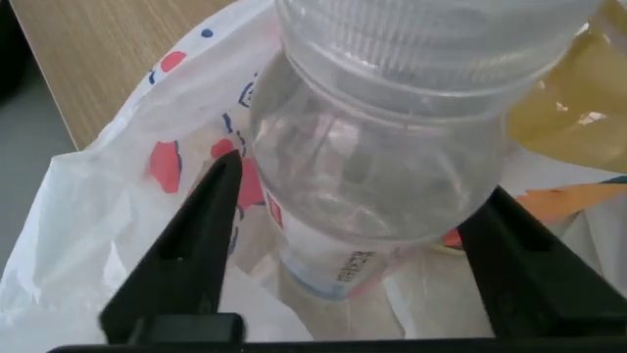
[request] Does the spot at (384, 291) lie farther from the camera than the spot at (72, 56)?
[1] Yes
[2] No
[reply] [2]
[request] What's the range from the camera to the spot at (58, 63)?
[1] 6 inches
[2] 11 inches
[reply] [2]
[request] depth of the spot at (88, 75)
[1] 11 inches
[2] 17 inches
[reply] [1]
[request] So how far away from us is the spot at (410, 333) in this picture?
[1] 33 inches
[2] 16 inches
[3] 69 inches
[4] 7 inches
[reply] [4]
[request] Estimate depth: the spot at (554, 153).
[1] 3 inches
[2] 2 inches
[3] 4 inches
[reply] [3]
